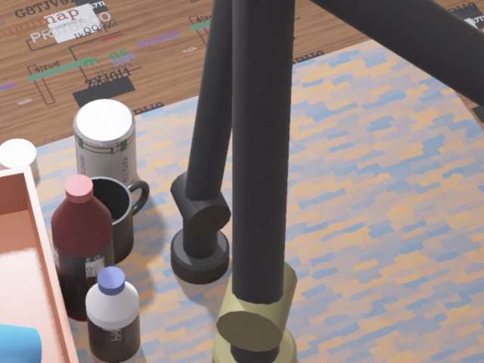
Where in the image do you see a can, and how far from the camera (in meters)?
[106,141], 2.018 meters

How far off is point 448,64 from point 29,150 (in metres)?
0.78

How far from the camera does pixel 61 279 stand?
193.7 centimetres

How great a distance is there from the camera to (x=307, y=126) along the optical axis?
2187 mm

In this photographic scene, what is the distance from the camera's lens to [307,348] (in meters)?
1.97

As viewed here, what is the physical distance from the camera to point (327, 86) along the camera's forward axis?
2233mm

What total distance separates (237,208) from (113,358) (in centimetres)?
31.1

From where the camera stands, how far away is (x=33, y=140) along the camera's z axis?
298.7 centimetres

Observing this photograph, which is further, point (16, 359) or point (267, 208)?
point (16, 359)

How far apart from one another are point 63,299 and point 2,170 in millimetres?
180

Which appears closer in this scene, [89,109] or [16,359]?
[16,359]

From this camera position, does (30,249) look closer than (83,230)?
No

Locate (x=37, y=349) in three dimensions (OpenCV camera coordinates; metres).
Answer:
(-0.229, 0.187, 1.897)

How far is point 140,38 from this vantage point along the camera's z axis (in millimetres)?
3153

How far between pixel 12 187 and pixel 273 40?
630mm

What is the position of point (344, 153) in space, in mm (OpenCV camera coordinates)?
(130, -36, 2160)

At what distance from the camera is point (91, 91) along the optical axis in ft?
10.05

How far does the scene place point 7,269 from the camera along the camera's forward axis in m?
2.02
